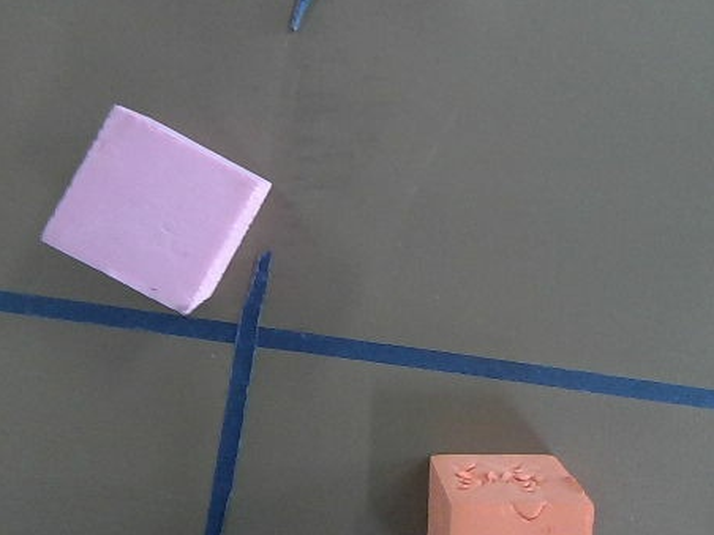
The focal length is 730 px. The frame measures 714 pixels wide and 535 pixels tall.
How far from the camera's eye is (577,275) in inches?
13.91

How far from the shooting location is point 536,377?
0.357 metres

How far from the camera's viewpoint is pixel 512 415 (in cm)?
35.8

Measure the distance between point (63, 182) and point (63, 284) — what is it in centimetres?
4.7

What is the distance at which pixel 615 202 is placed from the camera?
1.151ft

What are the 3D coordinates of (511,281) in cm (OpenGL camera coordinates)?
(7.5, -0.7, -35.2)

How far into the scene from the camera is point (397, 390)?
1.165 feet

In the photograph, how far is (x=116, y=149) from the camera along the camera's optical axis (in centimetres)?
28.1

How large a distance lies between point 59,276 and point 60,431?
0.071 meters

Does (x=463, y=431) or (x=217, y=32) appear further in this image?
(x=463, y=431)

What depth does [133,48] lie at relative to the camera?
1.096 feet

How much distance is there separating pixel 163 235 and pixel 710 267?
259 mm

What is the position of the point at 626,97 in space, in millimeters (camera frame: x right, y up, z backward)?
(130, 83, -346)

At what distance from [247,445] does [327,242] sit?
0.339 ft

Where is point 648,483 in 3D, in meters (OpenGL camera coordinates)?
(0.146, -0.108, -0.364)

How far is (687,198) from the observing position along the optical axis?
352 millimetres

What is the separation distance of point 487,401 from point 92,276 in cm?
19.4

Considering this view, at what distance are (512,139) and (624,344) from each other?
0.116m

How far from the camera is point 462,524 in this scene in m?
0.296
